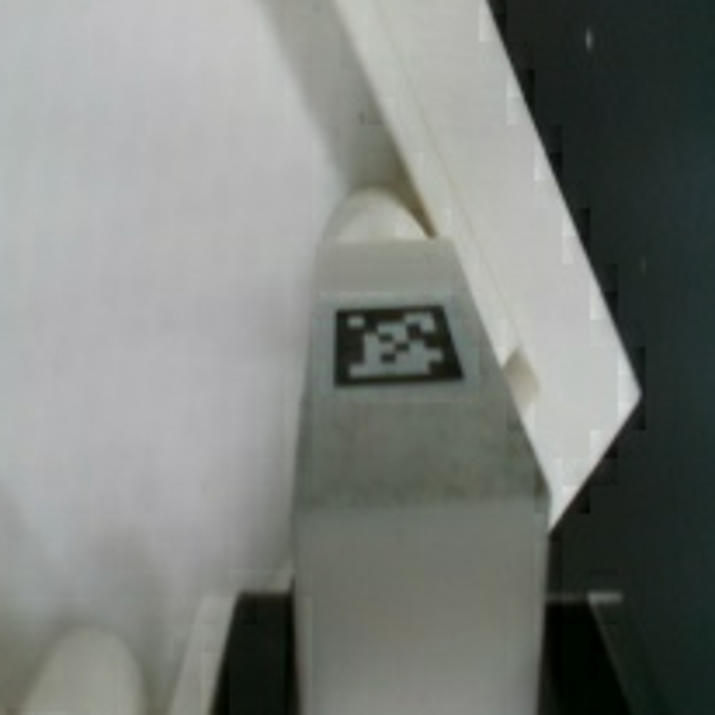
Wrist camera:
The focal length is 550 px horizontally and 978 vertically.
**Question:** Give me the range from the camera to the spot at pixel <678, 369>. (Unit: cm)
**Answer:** It's 17.3 centimeters away.

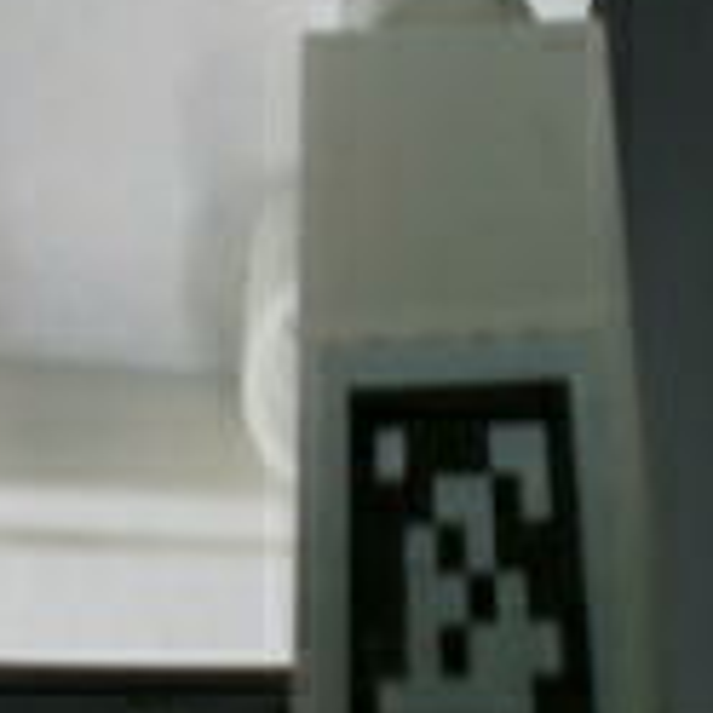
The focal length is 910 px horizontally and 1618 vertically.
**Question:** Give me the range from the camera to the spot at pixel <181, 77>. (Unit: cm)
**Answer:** It's 19.7 centimeters away.

